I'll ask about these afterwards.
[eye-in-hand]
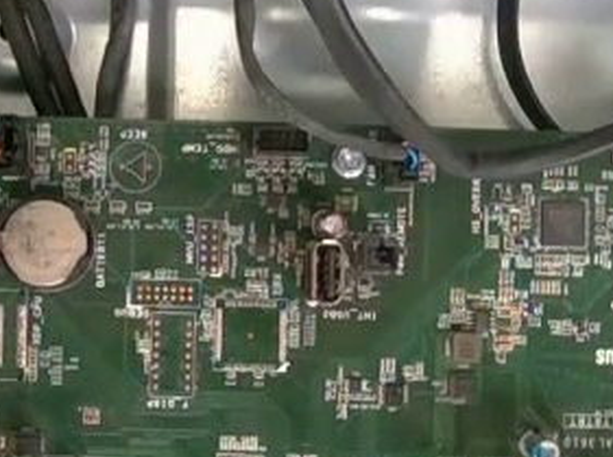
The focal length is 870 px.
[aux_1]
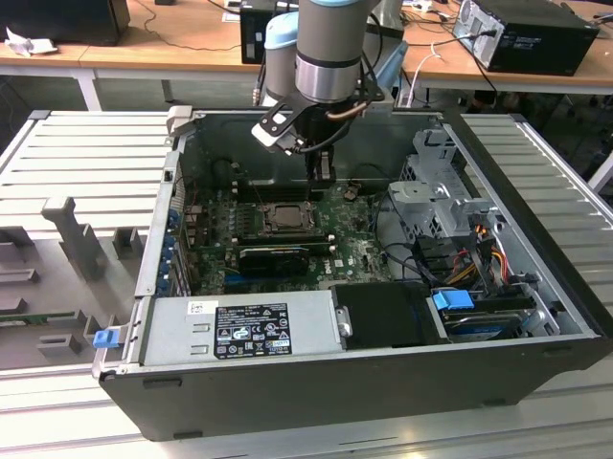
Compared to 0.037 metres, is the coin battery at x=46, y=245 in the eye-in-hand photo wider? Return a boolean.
False

